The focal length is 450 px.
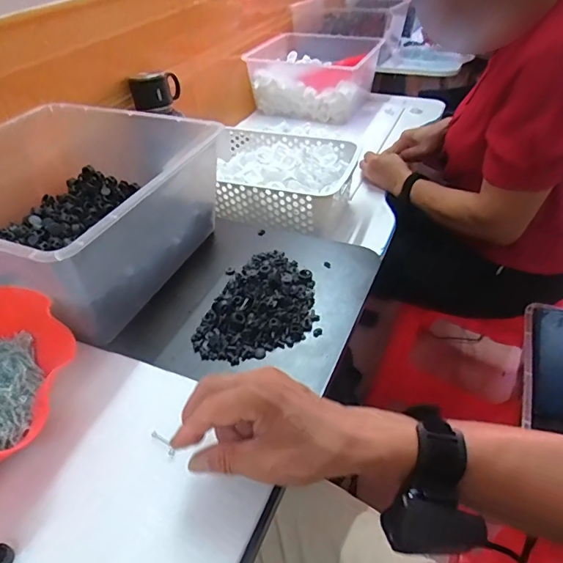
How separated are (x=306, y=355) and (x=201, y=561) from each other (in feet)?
0.678

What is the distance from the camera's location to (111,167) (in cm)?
65.9

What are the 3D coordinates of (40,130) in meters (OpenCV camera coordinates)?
(-0.341, -0.213, 0.641)

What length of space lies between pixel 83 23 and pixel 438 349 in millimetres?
1285

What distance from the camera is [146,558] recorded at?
31.9 centimetres

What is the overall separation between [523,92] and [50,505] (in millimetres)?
1004

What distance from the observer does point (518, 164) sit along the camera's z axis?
647mm

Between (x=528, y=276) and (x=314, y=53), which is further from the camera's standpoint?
(x=314, y=53)

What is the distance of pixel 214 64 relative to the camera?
44.67 inches

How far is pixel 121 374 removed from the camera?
17.08 inches

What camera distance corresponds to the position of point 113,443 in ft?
1.246

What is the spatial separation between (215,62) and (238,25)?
0.224 meters

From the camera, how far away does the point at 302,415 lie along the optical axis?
12.24 inches

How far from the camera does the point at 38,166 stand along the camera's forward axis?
2.148 ft

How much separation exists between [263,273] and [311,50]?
1034 mm

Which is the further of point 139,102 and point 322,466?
point 139,102

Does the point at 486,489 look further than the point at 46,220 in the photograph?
No

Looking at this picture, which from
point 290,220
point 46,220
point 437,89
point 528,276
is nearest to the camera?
point 46,220

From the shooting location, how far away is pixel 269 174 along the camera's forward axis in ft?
2.488

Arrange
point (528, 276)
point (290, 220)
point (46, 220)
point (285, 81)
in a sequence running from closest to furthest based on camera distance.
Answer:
point (46, 220)
point (290, 220)
point (528, 276)
point (285, 81)

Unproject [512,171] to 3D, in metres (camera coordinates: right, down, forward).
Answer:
(0.338, -0.161, 0.664)

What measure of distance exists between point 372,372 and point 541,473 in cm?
106.0

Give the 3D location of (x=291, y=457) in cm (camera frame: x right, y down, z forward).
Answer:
(0.7, 12.1, 31.0)
